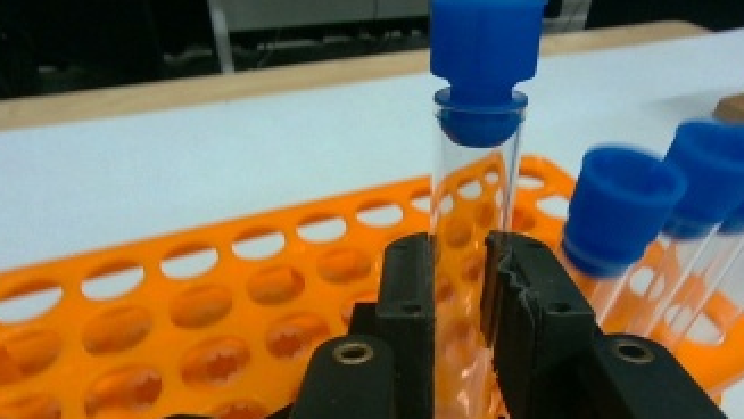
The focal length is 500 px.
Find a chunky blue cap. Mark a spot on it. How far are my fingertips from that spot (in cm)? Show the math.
Where the fingertips would meet: pixel (458, 293), depth ≈ 11.4 cm
Chunky blue cap: pixel (608, 203), depth ≈ 7.5 cm
Forward = object depth − fingertip depth = 7.5 − 11.4 = -3.9 cm
Right of the fingertips ≈ 1.9 cm
Down from the fingertips ≈ -1.6 cm
Distance = √(forward² + right² + down²) = √((-3.9)² + 1.9² + (-1.6)²) = 4.6 cm
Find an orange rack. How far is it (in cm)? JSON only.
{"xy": [96, 342], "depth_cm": 13.8}
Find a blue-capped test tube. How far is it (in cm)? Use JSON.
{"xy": [720, 155], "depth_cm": 9.1}
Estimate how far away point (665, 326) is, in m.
0.133
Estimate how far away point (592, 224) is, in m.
0.079
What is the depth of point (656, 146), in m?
0.340
